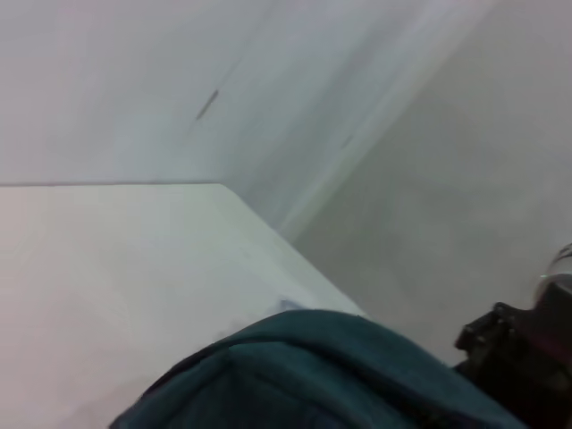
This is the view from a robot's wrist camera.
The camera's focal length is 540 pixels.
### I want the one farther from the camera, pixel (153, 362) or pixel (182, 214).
Pixel (182, 214).

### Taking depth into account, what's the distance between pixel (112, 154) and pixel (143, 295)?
Approximately 0.163 m.

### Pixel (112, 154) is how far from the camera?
Around 0.572 m.

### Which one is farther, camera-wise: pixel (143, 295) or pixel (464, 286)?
I'd go with pixel (464, 286).

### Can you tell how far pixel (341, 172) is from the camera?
Close to 1.561 m.

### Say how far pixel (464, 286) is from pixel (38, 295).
Roughly 1.385 m in a straight line.

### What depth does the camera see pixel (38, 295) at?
The camera is 0.412 m from pixel (38, 295).

